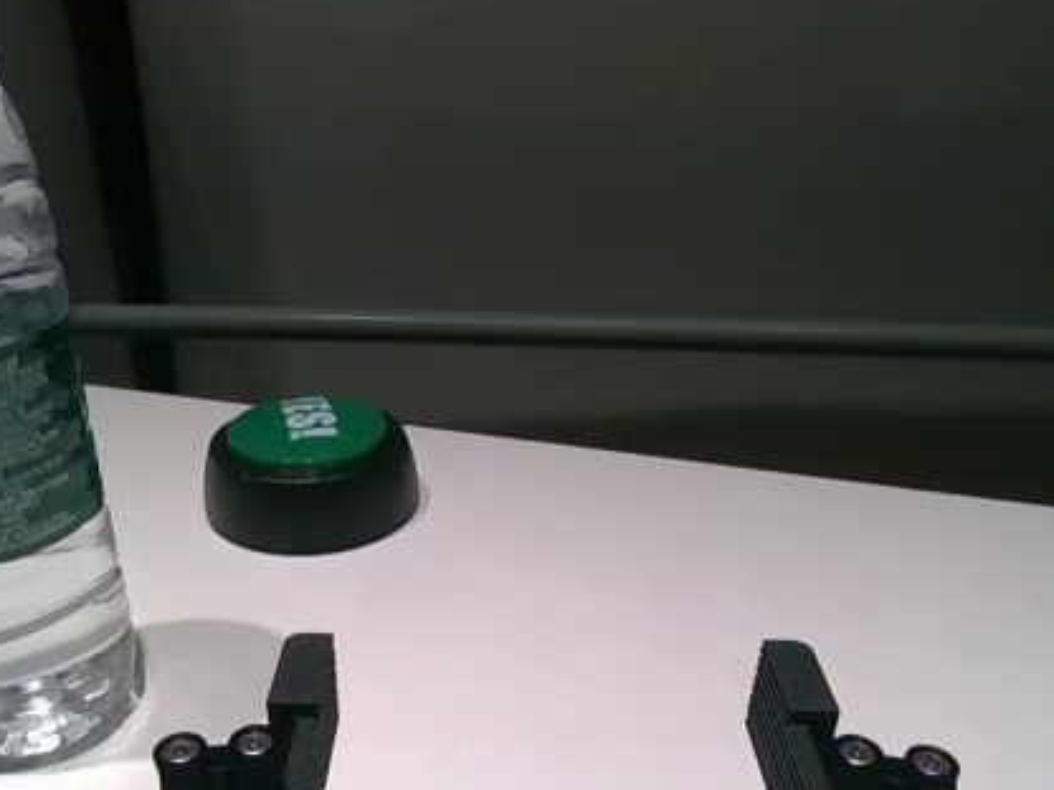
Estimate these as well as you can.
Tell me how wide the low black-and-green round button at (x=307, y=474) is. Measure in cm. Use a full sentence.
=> In reality, the low black-and-green round button at (x=307, y=474) is 8.1 centimetres wide.
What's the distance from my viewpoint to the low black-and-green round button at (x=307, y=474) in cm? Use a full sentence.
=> In this image, the depth of the low black-and-green round button at (x=307, y=474) is roughly 37.1 centimetres.
